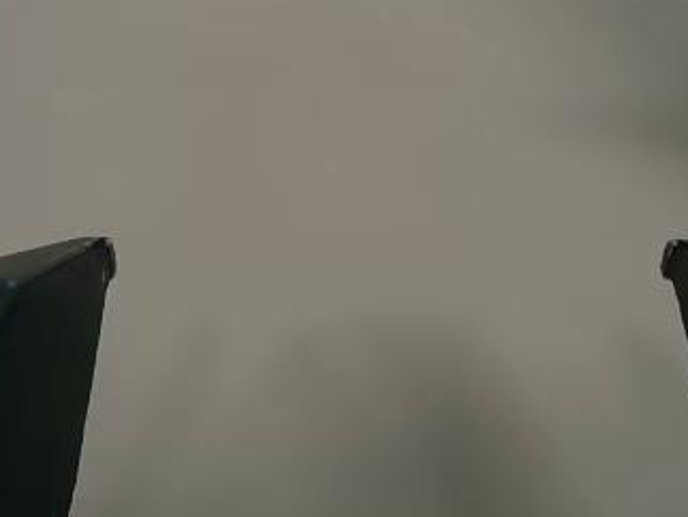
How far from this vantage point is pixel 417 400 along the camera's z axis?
132 millimetres

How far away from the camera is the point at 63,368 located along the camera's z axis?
0.085 meters

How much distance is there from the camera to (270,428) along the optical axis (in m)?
0.128

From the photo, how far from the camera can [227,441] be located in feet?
0.411

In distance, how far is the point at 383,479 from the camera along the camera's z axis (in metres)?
0.124
